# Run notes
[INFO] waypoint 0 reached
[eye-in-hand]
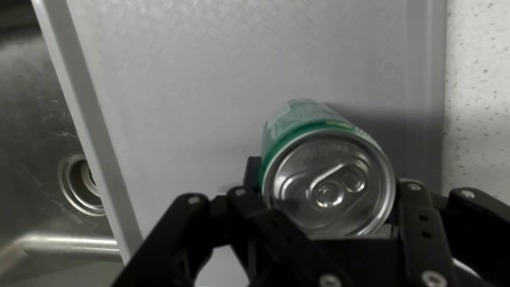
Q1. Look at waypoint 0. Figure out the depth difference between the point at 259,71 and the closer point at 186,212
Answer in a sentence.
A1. It's 125mm farther away.

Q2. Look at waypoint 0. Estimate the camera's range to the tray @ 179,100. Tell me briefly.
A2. 257mm from the camera.

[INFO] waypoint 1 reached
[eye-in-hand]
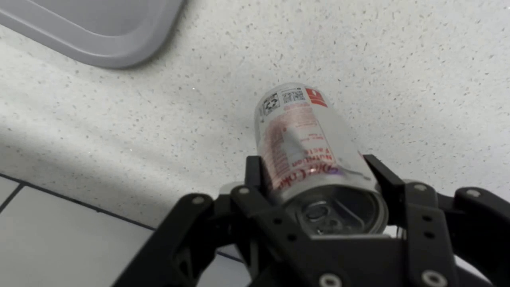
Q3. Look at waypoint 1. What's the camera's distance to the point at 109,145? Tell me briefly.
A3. 298mm.

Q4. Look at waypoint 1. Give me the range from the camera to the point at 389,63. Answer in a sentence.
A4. Its depth is about 252mm.

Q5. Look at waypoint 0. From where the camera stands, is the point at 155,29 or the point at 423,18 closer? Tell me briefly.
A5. The point at 423,18.

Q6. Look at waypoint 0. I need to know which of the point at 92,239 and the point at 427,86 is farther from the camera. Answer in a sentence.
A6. The point at 92,239, it's more distant.

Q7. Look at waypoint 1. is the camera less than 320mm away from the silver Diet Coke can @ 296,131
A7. yes

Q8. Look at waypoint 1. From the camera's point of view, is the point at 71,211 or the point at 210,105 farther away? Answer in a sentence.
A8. The point at 71,211, it's more distant.

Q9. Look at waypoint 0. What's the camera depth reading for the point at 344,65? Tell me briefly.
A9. 220mm from the camera.

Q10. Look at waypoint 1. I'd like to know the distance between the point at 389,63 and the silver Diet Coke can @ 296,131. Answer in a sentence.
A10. The distance is about 150mm.

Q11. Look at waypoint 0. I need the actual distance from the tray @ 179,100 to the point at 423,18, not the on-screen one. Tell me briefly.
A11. Roughly 195mm in a straight line.

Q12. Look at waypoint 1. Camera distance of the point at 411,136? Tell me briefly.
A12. Looks like 299mm.

